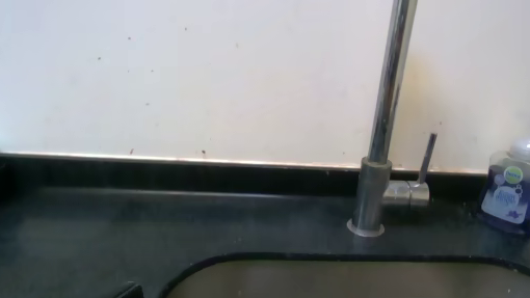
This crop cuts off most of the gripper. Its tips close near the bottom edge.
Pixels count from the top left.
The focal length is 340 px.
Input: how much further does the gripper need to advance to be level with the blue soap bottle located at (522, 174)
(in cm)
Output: 28.4 cm
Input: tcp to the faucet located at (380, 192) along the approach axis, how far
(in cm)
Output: 24.5 cm
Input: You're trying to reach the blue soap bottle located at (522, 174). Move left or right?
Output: right
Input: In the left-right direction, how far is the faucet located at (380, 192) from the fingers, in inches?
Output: right: 2.4 in
